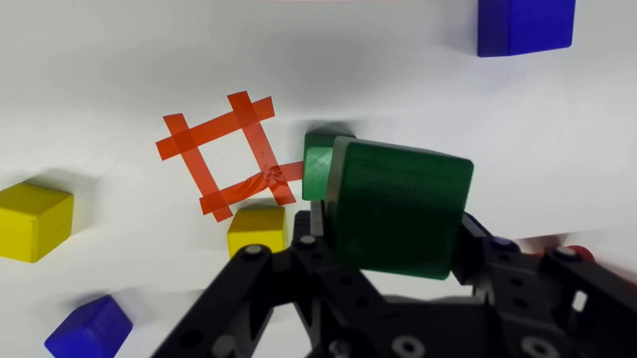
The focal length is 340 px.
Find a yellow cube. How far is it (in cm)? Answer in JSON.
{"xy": [258, 229], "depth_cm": 30.1}
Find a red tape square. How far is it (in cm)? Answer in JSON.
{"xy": [261, 149], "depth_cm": 32.6}
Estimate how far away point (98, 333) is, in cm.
33.7
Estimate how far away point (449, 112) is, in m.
0.321
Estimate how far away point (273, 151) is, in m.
0.327
